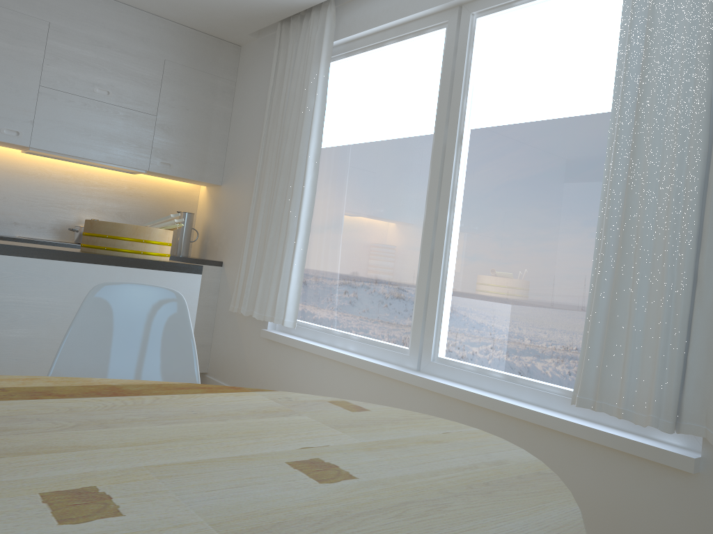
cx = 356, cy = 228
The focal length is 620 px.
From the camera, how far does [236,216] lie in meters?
4.68

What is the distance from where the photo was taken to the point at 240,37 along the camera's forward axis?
4.82 m

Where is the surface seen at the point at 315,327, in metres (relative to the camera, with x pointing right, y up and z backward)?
(-0.25, -0.62, -3.85)

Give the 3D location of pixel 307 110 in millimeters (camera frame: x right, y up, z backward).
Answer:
(-318, 760, -3986)

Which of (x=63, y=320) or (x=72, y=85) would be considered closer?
(x=63, y=320)

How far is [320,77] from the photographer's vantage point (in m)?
3.95

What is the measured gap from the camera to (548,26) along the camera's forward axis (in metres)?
2.83

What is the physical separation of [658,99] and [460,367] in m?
1.46

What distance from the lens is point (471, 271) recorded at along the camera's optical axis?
2.98m

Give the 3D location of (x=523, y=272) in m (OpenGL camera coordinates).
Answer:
(0.75, -0.20, -2.76)

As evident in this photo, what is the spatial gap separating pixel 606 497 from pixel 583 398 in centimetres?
37

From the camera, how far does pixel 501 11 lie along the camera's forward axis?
3.05 m

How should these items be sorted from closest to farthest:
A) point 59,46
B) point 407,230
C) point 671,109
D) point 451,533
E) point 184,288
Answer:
point 451,533
point 671,109
point 184,288
point 407,230
point 59,46

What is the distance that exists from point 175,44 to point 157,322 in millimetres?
3448

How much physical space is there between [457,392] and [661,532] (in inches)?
37.1

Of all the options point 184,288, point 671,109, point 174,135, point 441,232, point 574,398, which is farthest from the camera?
point 174,135

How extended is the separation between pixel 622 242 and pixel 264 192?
8.52ft

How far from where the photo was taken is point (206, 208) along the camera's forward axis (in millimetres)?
5091

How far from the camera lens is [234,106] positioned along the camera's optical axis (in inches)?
195

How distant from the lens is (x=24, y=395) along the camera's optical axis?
1074 mm

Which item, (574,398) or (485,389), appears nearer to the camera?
(574,398)

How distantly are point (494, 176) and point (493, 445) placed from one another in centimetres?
198

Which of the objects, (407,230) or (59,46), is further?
(59,46)
